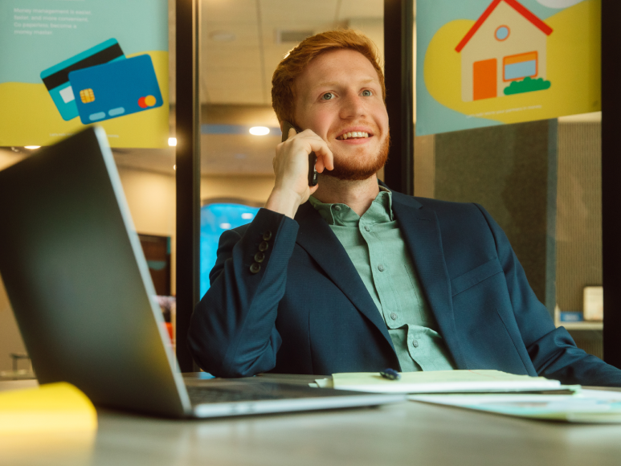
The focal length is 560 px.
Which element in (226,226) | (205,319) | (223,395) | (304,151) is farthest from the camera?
(226,226)

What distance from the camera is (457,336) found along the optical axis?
128cm

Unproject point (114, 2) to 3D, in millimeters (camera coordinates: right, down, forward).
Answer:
(-914, -1073, 2586)

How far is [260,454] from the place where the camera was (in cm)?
43

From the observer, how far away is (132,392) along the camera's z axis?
1.84 ft

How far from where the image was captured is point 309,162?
4.87 feet

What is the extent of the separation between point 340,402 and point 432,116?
209 centimetres

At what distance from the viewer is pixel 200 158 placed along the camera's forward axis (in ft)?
8.54

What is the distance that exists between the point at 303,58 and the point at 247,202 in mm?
1130

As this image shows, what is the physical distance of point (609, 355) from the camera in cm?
215

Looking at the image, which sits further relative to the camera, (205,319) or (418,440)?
(205,319)

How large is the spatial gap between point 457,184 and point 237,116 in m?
1.28

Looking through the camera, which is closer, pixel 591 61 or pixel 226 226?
pixel 591 61

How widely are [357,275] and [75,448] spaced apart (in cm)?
93

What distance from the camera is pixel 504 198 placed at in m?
2.44

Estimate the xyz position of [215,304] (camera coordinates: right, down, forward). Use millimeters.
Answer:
(-195, 146, 1140)

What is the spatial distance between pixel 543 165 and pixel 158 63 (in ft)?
5.86

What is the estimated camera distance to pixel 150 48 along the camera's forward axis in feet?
8.46

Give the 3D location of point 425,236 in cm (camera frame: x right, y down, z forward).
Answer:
(30, 1, 145)

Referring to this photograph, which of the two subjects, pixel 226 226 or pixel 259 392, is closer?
pixel 259 392

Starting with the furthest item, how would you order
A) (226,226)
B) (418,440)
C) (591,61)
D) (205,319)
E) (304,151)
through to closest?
(226,226), (591,61), (304,151), (205,319), (418,440)

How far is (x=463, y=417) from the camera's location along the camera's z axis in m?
0.58

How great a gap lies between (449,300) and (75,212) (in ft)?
3.25
